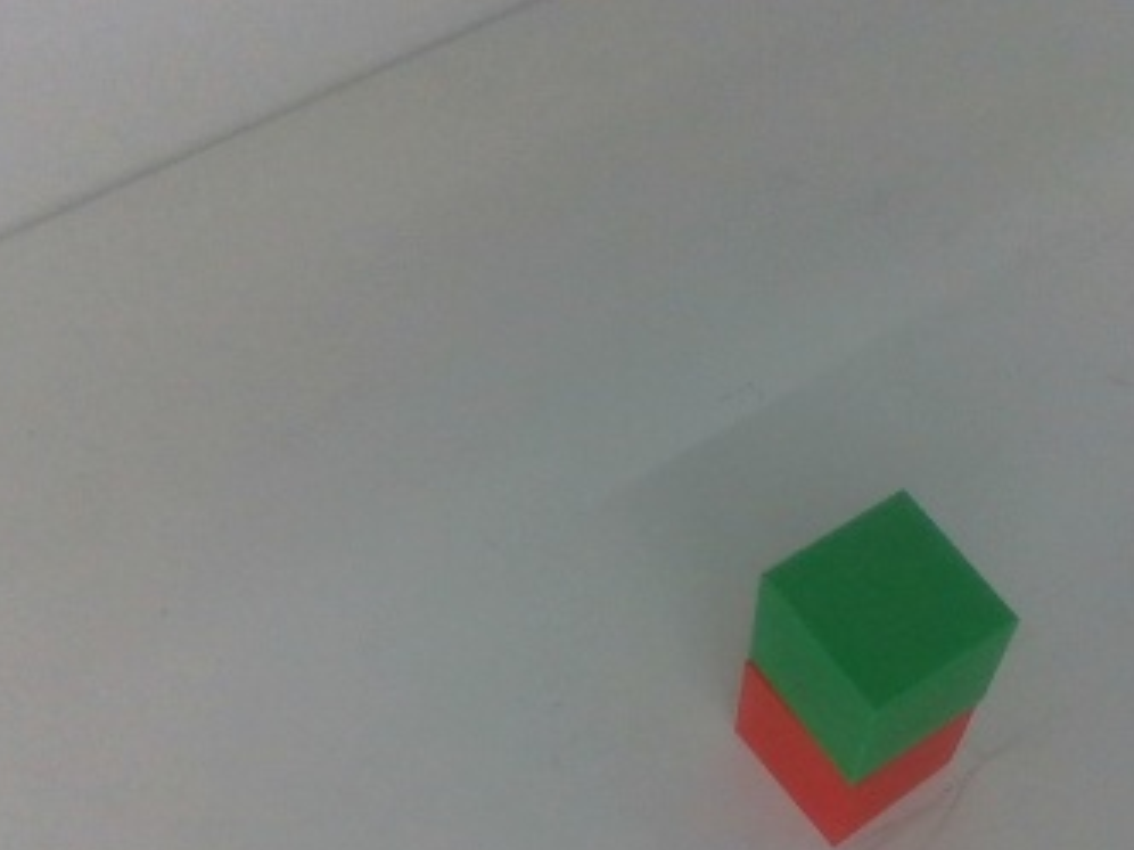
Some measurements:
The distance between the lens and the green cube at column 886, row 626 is 15.6 in.
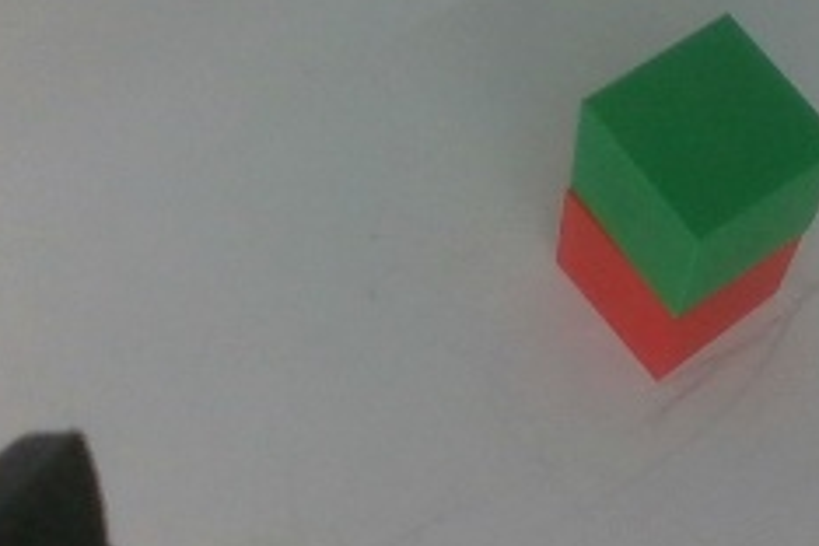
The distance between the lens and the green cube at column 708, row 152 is 15.4 in.
